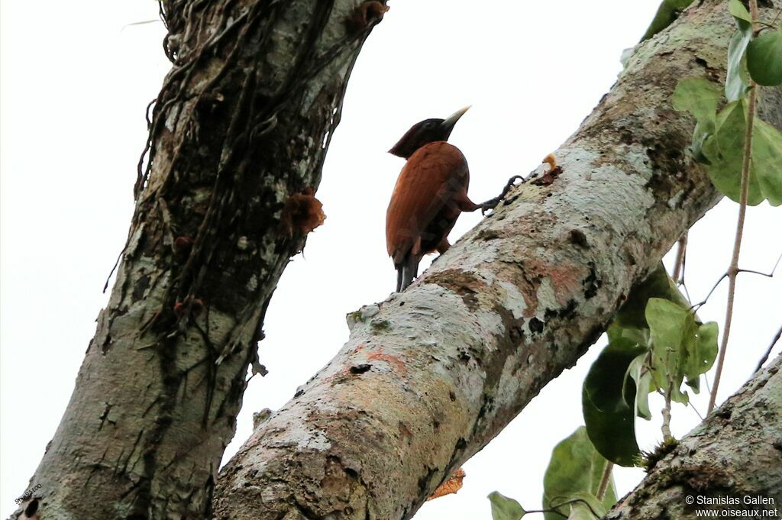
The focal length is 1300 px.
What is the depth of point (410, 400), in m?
0.938
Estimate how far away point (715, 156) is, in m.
1.095
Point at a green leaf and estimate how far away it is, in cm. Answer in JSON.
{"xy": [612, 403], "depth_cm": 116.2}
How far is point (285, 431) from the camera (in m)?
0.913
